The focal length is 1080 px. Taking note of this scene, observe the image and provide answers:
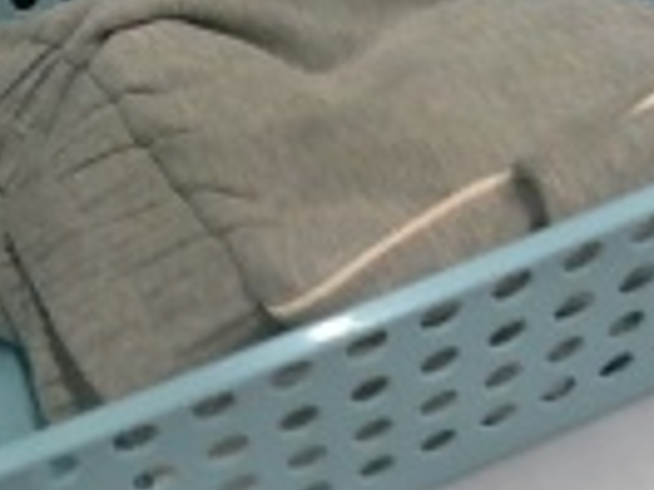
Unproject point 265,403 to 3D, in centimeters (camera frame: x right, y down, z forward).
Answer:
(-1.1, 2.9, 19.2)

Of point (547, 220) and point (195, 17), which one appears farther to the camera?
point (195, 17)

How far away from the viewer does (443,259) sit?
0.208 metres

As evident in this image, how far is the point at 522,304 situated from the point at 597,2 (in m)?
0.154

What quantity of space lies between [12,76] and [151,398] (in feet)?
0.547

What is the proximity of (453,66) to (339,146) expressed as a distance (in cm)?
4.4

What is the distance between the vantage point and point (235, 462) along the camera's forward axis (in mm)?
201

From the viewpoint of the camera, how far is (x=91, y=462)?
0.600 feet

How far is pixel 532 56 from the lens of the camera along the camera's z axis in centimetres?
29.4

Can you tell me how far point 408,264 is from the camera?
0.685 feet

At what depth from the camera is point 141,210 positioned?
25.7cm

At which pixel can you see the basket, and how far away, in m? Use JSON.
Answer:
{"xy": [448, 383], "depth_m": 0.215}

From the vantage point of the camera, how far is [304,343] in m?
0.177

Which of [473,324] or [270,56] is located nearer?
[473,324]

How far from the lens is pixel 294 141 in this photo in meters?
0.258

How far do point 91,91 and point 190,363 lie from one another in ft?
0.342

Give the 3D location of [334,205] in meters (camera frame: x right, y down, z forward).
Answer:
(0.002, -0.008, 0.251)
